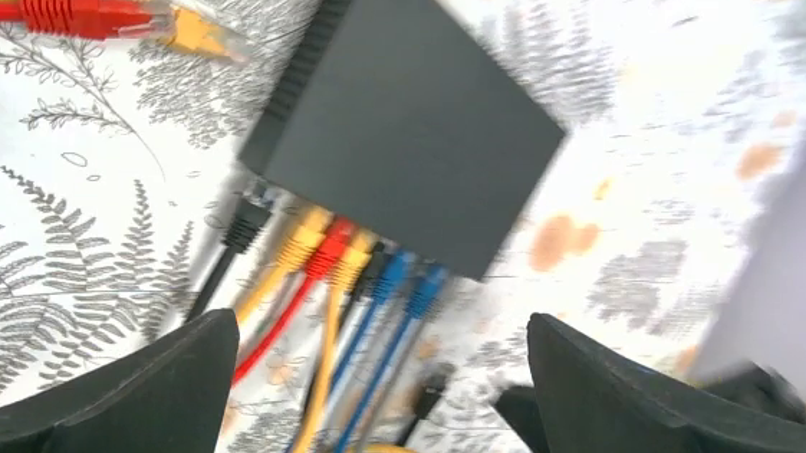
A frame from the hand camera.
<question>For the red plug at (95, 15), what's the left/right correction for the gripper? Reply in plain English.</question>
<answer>Should be 8.7 cm to the left.</answer>
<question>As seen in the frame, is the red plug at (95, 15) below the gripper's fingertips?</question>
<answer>No.</answer>
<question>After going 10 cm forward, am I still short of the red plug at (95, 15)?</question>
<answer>No.</answer>
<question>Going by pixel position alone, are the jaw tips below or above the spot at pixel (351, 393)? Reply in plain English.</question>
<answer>In the frame, the jaw tips are above the spot at pixel (351, 393).</answer>
